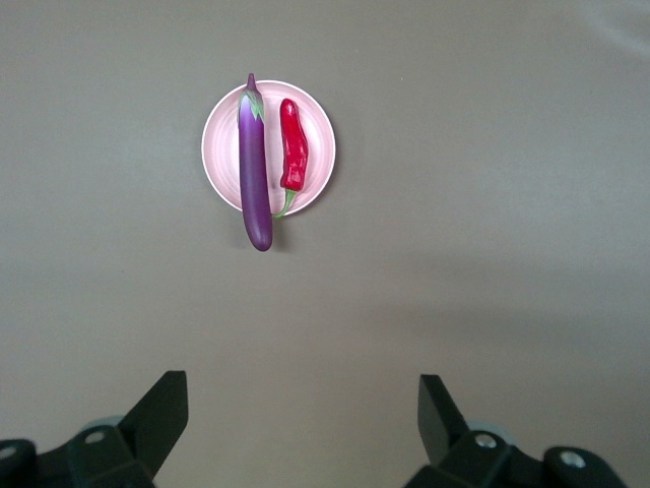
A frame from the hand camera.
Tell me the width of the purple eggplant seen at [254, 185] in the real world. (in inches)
1.4 in, roughly.
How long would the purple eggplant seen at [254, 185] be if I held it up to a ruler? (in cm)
It measures roughly 23.5 cm.
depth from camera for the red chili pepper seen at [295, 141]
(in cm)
It's 56.6 cm away.
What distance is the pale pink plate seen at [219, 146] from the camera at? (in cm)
About 59.8 cm.
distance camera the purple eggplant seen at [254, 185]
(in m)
Approximately 0.550 m.
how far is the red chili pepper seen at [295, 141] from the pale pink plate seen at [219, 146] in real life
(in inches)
About 4.8 in apart.
